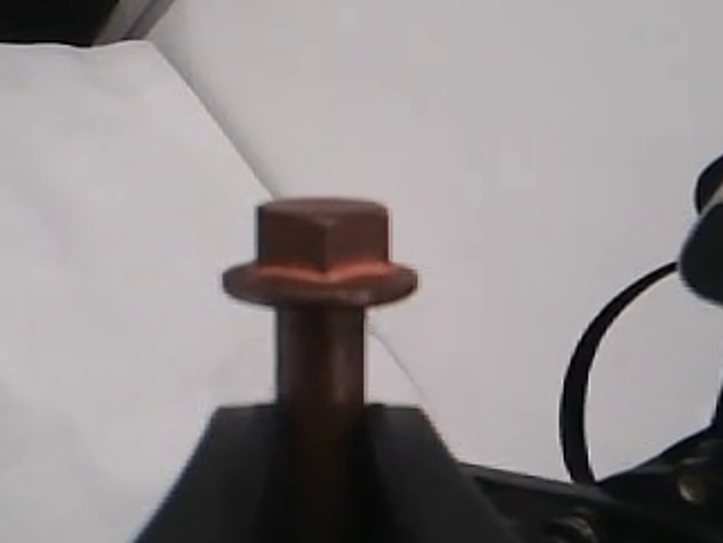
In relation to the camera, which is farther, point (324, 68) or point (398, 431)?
point (324, 68)

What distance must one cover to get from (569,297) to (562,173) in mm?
91

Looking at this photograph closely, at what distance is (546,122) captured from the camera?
2.658 feet

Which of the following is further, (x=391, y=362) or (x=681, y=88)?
(x=391, y=362)

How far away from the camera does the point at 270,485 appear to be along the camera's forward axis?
0.10 m

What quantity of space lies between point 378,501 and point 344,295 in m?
0.02

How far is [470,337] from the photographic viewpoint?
866 mm

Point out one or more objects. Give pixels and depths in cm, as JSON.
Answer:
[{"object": "copper bolt", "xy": [322, 283], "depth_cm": 10.6}]

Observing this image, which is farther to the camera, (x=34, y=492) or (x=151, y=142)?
(x=151, y=142)

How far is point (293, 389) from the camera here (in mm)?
110

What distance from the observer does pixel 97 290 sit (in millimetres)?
693

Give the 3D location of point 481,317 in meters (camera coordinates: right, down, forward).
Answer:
(0.092, 0.035, 0.859)

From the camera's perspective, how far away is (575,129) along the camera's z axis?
801 mm

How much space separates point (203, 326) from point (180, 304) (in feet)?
0.07

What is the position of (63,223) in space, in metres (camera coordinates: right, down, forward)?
(-0.194, -0.031, 0.712)

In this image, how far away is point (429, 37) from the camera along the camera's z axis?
2.772 feet

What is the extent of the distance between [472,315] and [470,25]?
0.726 ft

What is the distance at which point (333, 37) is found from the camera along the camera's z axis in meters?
0.89
